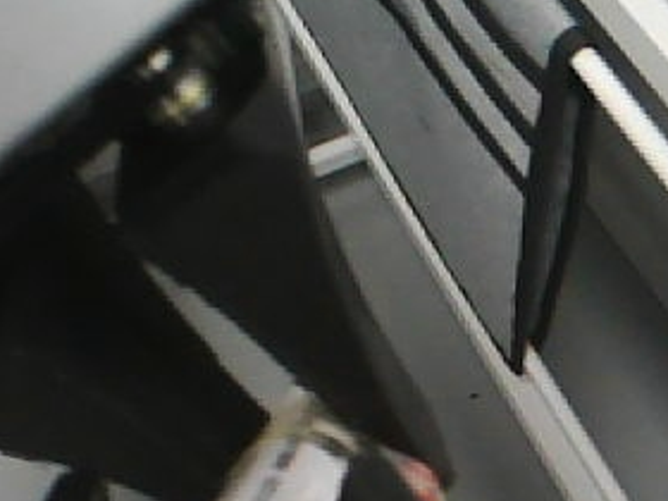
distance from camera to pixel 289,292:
14.3 cm
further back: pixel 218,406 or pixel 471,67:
pixel 471,67
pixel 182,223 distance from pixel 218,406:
3.2 cm
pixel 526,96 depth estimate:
51.2 cm
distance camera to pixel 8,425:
14.5 cm
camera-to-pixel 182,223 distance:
13.5 cm
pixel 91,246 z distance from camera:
14.5 cm
